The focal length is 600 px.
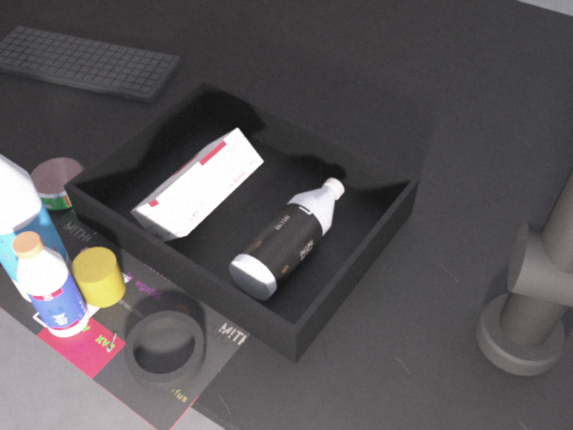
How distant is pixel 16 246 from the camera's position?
664 mm

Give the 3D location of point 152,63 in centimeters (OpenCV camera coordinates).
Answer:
(-24.9, -28.2, 112.4)

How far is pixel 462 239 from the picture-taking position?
0.873 metres

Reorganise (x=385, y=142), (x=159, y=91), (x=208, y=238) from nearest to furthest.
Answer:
(x=208, y=238) < (x=385, y=142) < (x=159, y=91)

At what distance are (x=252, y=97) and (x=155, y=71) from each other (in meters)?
0.189

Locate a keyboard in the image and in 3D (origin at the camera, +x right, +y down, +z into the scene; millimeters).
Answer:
(87, 64), at (-372, -281, 1125)

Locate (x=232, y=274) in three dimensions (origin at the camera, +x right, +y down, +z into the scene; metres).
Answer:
(-0.072, 0.080, 0.804)

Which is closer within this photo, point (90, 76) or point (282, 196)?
point (282, 196)

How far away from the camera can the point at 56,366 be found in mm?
1692

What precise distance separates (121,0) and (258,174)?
0.611 metres

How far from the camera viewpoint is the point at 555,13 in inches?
49.20

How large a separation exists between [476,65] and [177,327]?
2.457 feet

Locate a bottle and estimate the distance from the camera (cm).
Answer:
(285, 241), 78.8 cm

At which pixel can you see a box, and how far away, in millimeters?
[198,187], 808 millimeters

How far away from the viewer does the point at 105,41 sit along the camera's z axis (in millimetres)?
1201

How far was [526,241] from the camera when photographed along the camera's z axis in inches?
24.51

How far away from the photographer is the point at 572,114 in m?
1.046

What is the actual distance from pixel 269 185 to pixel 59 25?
63.3 centimetres

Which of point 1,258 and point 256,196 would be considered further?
point 256,196

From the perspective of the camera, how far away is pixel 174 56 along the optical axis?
114.2 centimetres
